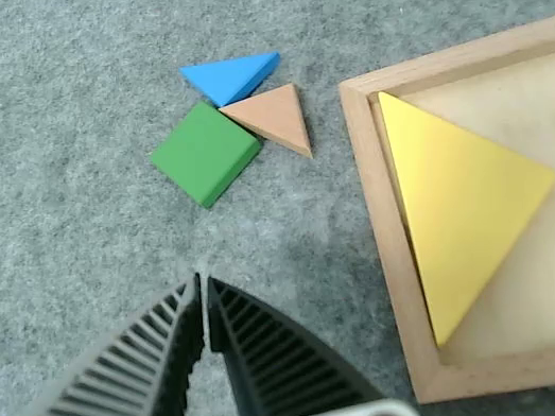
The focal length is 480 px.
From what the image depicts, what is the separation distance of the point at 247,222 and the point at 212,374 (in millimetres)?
59

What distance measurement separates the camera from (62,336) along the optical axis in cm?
19.4

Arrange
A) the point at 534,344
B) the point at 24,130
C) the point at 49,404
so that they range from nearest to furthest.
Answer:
the point at 49,404 < the point at 534,344 < the point at 24,130

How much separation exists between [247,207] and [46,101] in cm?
13.1

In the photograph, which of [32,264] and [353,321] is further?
[32,264]

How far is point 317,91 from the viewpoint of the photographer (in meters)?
0.206

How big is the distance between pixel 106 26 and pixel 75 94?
4.3 centimetres

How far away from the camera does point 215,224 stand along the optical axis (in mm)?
195

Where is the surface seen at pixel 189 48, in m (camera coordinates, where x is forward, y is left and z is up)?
(0.233, 0.043, 0.078)

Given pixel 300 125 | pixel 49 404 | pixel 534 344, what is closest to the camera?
pixel 49 404

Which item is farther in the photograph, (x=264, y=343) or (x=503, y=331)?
(x=503, y=331)

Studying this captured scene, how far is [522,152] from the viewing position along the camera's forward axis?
173 mm

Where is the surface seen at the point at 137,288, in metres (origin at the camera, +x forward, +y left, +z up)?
(0.193, 0.057, -0.033)

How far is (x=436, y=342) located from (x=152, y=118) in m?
0.154

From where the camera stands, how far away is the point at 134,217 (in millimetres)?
205

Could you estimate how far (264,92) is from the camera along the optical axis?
20.1cm

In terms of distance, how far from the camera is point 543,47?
7.05 inches

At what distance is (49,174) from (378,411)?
20.1 centimetres

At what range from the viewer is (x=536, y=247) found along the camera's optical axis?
161 mm

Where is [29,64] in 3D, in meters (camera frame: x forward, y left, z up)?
(0.257, 0.136, 0.079)

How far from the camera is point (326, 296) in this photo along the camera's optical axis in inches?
6.83

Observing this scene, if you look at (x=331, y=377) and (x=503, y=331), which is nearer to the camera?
(x=331, y=377)

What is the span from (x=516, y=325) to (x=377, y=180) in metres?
0.064
